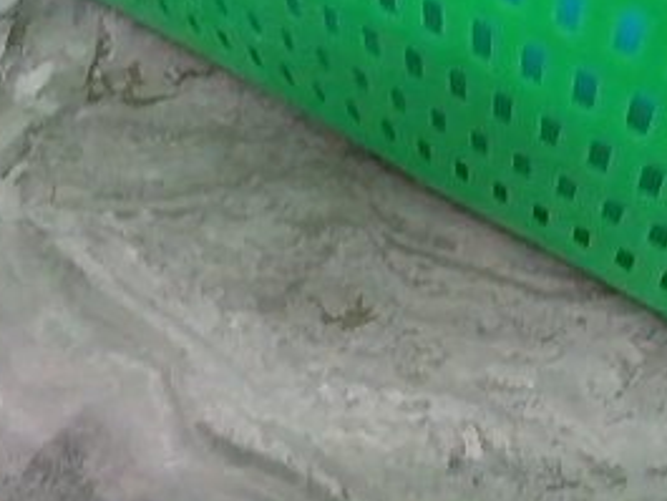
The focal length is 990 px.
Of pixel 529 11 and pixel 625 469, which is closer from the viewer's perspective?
pixel 529 11

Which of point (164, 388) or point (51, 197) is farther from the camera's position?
point (51, 197)

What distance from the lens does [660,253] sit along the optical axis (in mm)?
145

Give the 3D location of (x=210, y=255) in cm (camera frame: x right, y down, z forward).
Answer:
(-2.2, 0.1, 17.6)

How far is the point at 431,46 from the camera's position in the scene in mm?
137

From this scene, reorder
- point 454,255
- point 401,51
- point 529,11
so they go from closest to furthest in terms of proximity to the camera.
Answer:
1. point 529,11
2. point 401,51
3. point 454,255

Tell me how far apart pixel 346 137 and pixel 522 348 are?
0.055 meters

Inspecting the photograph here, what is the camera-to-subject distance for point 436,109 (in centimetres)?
15.2

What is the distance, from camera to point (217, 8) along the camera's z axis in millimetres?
173

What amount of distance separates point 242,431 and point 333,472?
16 millimetres

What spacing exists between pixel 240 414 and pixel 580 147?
66mm

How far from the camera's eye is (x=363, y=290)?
0.171 m

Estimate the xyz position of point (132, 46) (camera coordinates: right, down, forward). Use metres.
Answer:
(-0.042, -0.042, 0.208)

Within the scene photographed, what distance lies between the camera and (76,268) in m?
0.174

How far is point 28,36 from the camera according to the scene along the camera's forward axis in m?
0.211

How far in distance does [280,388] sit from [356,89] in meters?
0.050

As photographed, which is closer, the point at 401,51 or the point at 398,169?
the point at 401,51

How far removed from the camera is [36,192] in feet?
0.608

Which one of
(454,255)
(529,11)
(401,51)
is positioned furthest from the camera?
(454,255)

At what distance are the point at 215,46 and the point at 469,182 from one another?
0.057 metres

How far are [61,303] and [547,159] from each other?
0.085m

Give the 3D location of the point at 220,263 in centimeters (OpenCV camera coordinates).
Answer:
(-2.0, 0.2, 17.5)

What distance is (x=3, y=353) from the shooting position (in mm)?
164
